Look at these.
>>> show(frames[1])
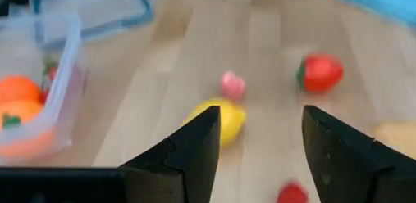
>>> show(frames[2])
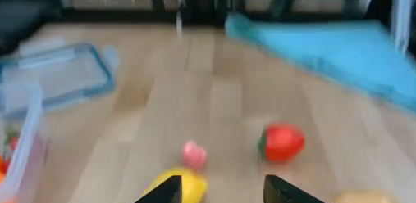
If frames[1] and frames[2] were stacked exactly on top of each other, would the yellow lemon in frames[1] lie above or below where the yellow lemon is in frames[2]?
Above
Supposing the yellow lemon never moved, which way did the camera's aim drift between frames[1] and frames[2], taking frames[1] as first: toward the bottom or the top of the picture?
The top
